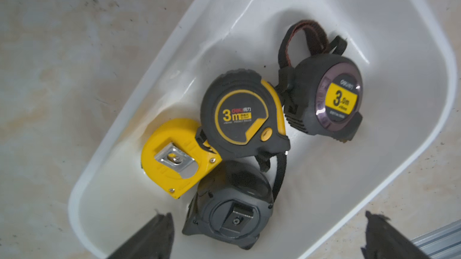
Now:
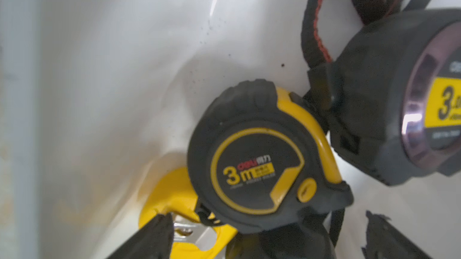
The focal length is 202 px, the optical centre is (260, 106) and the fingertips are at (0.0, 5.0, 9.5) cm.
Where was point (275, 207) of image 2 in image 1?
[246, 142]
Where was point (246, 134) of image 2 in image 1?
[241, 92]
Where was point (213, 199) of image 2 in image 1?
[211, 128]
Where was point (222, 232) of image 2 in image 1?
[202, 166]
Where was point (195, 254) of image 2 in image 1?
[176, 182]
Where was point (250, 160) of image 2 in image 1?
[240, 108]
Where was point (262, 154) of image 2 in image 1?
[247, 106]
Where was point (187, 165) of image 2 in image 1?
[201, 104]
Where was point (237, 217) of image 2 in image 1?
[222, 143]
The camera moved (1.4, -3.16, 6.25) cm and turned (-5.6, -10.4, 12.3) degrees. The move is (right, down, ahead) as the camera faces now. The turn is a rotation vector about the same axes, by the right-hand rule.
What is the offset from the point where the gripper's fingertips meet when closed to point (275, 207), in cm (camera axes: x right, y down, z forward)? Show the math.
Match in image 1: (246, 142)
Lens distortion: small
Corrected for the turn = (246, 142) rotated by (5.6, 10.4, -12.3) degrees = (288, 120)
Shift in y = 120 - 207 = -87 px
Pixels from centre = 120 - 106 = 14 px
Depth = (focal length · move down - pixels from centre · move ahead) / shift = (202 · (-3.16) - 14 · 6.25) / (-87) = (-638.32 - 87.5) / (-87) = -725.82 / (-87) = 8.3 cm
Right of the camera ≈ 0.6 cm
Down from the camera ≈ 3.9 cm
From the fingertips = (right, down, depth) - fingertips = (0.6, 3.9, 8.3) - (0.0, 5.0, 9.5) = (0.6, -1.1, -1.2) cm
Would closing now pinch that exact spot? maybe
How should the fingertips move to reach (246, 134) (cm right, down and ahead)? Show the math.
Match in image 1: (241, 92)
Lens distortion: small
Corrected for the turn = (241, 92) rotated by (5.6, 10.4, -12.3) degrees = (273, 73)
Shift in y = 73 - 134 = -61 px
Pixels from centre = 73 - 106 = -33 px
Depth = (focal length · move down - pixels from centre · move ahead) / shift = (202 · (-3.16) - (-33) · 6.25) / (-61) = (-638.32 - (-206.25)) / (-61) = -432.07 / (-61) = 7.1 cm
Right of the camera = (x - centre x) · depth / focal length = (246 - 260) · 7.1 / 202 = -0.5 cm
Down from the camera = (y - centre y) · depth / focal length = (134 - 106) · 7.1 / 202 = 1.0 cm
From the fingertips = (right, down, depth) - fingertips = (-0.5, 1.0, 7.1) - (0.0, 5.0, 9.5) = (-0.5, -4.0, -2.4) cm
Would closing now pinch that exact spot? no
